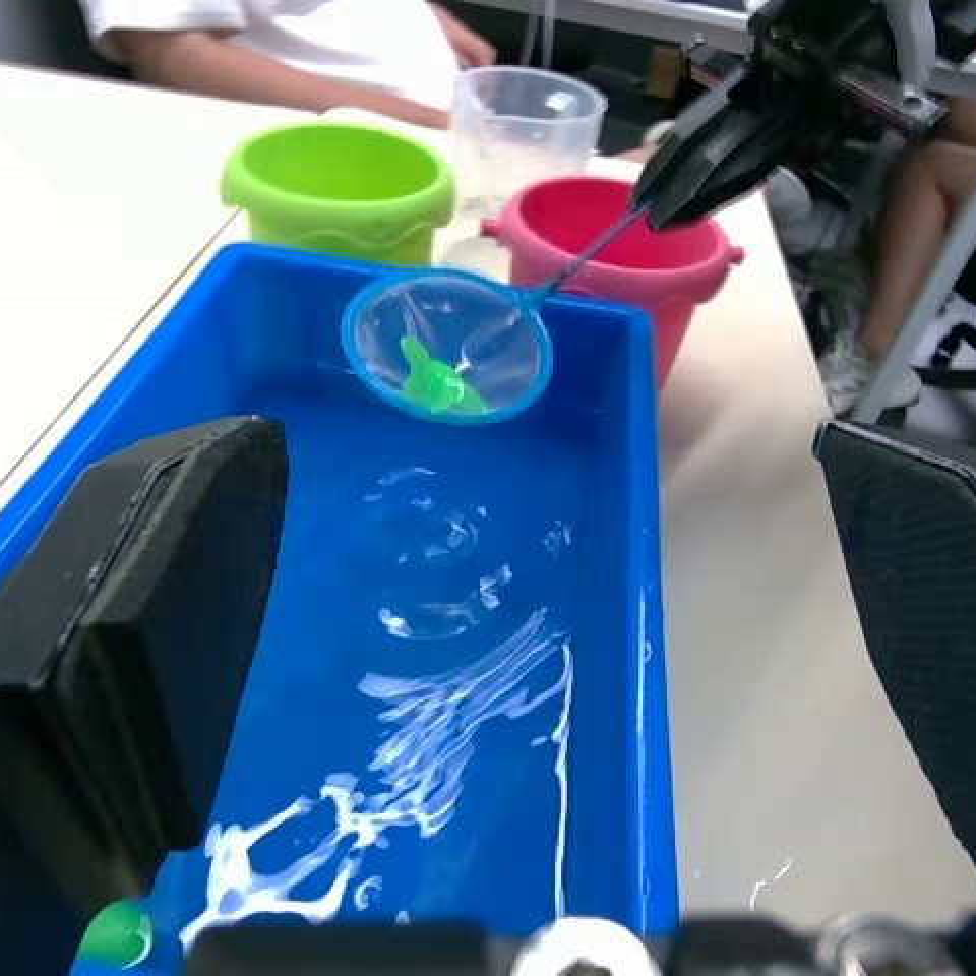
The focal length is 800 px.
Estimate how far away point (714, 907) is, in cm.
22.0
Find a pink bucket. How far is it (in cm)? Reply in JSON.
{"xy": [667, 273], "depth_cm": 29.7}
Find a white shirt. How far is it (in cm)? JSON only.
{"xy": [387, 45], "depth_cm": 88.8}
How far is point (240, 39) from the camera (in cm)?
85.1
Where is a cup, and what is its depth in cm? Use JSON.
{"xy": [293, 202], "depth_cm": 35.0}
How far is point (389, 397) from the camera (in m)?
0.26
